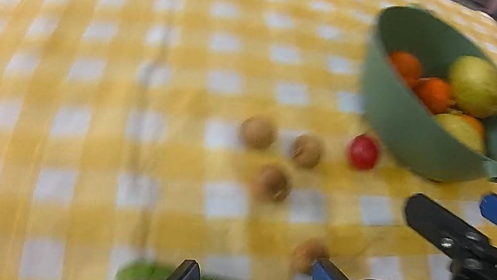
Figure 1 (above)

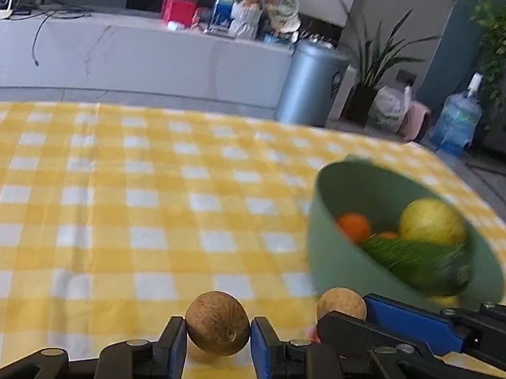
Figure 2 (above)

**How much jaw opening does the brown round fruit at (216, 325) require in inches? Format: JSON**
{"result_in": 1.1}

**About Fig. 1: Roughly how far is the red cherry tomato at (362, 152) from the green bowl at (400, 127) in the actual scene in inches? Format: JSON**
{"result_in": 1.5}

